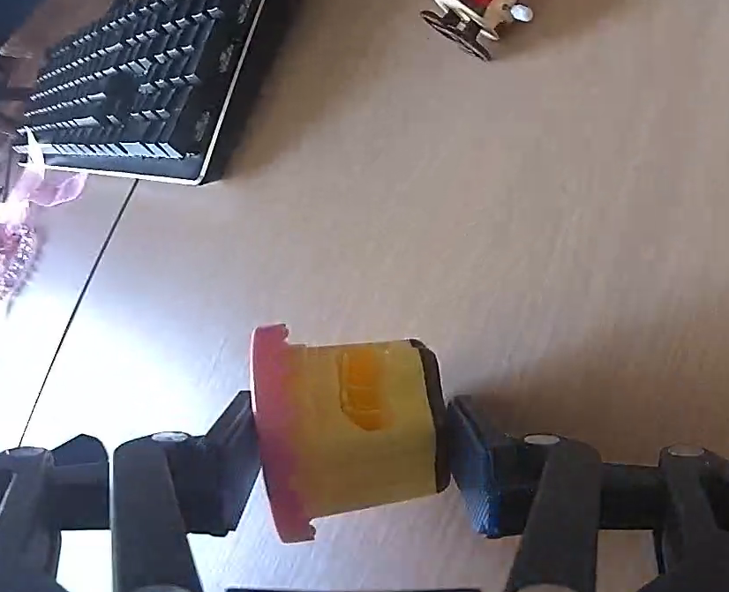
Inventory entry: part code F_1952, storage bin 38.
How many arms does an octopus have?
An octopus has eight arms.
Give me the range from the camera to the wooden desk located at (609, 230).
17.0 cm
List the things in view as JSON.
["keyboard", "yellow and pink cup-shaped object", "gripper", "desk", "small figure with wheels", "sheer pink ribbon"]
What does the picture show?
A dark two-jawed gripper holds a yellow and pink cup-shaped object on its side over a desk, with other items near the edges.
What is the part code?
F_1952
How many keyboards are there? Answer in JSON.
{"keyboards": 1}
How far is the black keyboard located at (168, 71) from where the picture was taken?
33.3 cm
